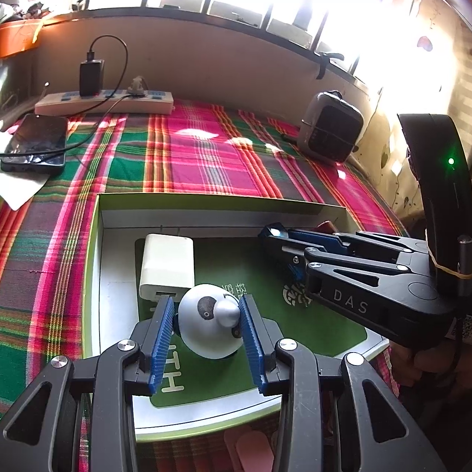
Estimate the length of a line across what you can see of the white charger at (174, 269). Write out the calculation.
Actual size ≈ 3.2 cm
Opposite edges: (141, 266), (194, 271)
Size in pixels = √((194 − 141)² + (271 − 266)²) = 53 px
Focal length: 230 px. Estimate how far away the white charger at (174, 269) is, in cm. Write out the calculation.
Depth = focal length × actual size ÷ size in pixels = 230 × 3.2 ÷ 53 = 13.9 cm
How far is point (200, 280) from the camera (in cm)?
15.9
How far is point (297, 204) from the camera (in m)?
0.195
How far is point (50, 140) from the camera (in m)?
0.211
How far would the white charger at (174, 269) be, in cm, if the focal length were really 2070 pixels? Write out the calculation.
Depth = focal length × actual size ÷ size in pixels = 2070 × 3.2 ÷ 53 = 125.0 cm
